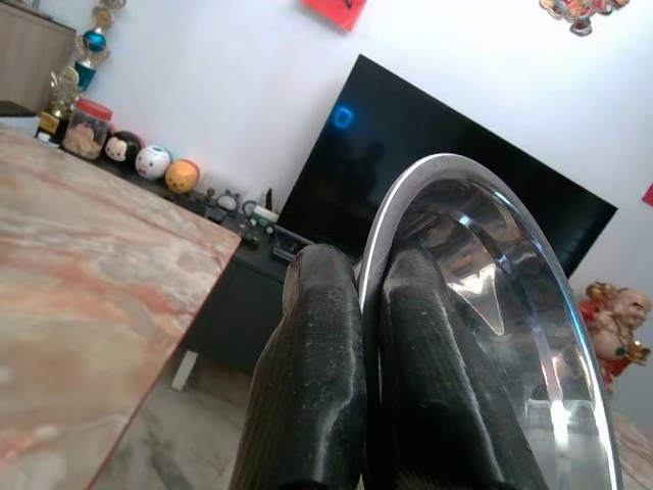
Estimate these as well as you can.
point-to-point distance the spot at pixel <552, 360>–the spot at pixel <100, 263> (cm):
47.8
nearer of the spot at pixel <542, 332> and the spot at pixel <86, 124>:
spot at pixel <542, 332>
measured distance the spot at pixel <525, 285> to the spot at pixel <542, 332> (cm):
2.3
the spot at pixel <72, 74> distance from viewpoint (cm):
125.8
spatial distance the spot at pixel <86, 124> to the spot at pixel <594, 456> (cm):
141.0
the spot at pixel <552, 360> depth value (cm):
19.0
